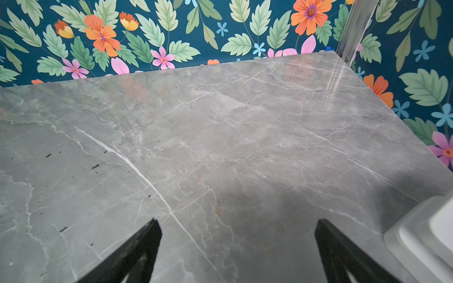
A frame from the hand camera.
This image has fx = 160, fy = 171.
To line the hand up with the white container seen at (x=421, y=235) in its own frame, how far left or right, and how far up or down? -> Right: 5.8 in, down: 1.4 in.
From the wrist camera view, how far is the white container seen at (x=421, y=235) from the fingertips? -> 6.0 in.
